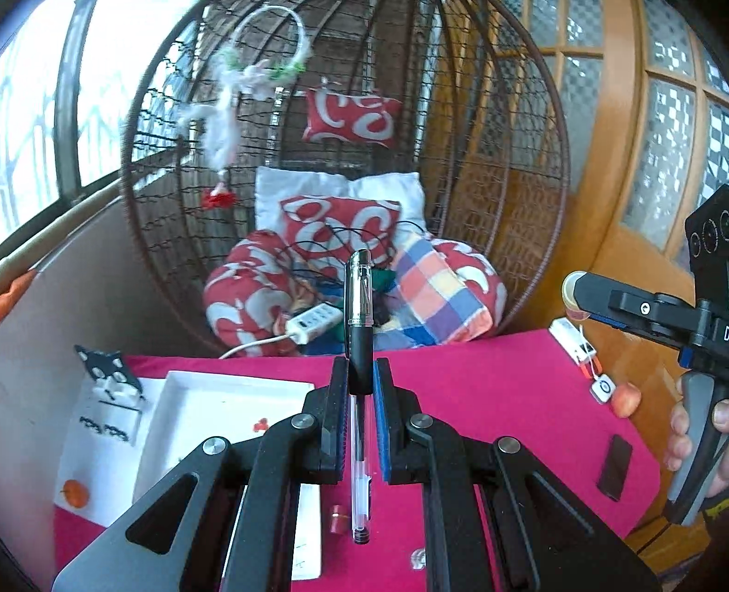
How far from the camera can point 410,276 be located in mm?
766

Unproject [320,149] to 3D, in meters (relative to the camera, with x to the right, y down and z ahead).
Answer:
(-0.150, -0.507, 0.890)

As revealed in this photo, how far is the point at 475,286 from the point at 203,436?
2.018 feet

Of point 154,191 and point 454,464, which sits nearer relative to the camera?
point 454,464

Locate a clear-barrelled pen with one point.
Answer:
(359,315)

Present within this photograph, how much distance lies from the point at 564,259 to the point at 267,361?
78.6cm

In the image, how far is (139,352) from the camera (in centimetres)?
55.6

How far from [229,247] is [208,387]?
0.441 meters

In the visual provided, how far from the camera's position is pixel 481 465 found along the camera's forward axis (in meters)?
0.065

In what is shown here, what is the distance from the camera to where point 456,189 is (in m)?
0.885

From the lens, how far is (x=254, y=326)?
0.499 meters

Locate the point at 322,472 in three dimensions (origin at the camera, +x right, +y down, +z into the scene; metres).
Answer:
(-0.011, 0.048, 0.066)

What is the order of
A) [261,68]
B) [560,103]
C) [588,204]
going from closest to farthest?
[261,68] → [560,103] → [588,204]

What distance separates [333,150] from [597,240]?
87.6 centimetres

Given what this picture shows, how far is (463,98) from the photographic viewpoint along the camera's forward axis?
77.0 centimetres

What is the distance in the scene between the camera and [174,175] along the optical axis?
49.1 centimetres

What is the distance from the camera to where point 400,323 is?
687mm

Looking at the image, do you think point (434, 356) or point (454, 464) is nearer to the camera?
point (454, 464)
